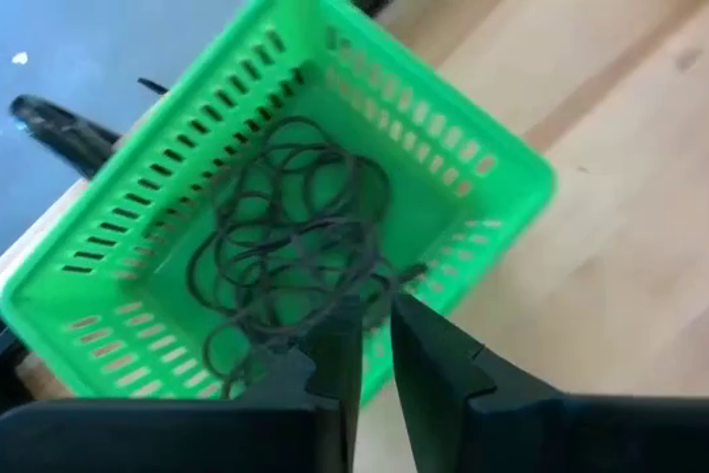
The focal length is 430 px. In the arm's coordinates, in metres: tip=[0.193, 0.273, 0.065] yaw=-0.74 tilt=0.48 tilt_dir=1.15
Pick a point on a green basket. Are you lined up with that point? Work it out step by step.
Green basket: at (100, 309)
Spot straight below the gripper: (393, 303)
Offset right in the picture ≈ -0.113 m
Offset up in the picture ≈ -0.002 m
Picture right, in the arm's axes = (cos(yaw), sin(yaw)) = (cos(-0.74), sin(-0.74)) = (0.738, -0.674)
Picture up, in the arm's axes = (-sin(yaw), cos(yaw)) = (0.674, 0.738)
Move = offset right · picture right + offset up · picture up = -0.113 · (0.738, -0.674) + (-0.002) · (0.674, 0.738) = (-0.085, 0.075) m
Target = tip + move = (0.193, 0.273) + (-0.085, 0.075) = (0.108, 0.348) m
Distance to move = √((-0.085)² + 0.075²) = 0.113 m
Lined up (within 0.02 m)? 0.113 ≥ 0.02, so no
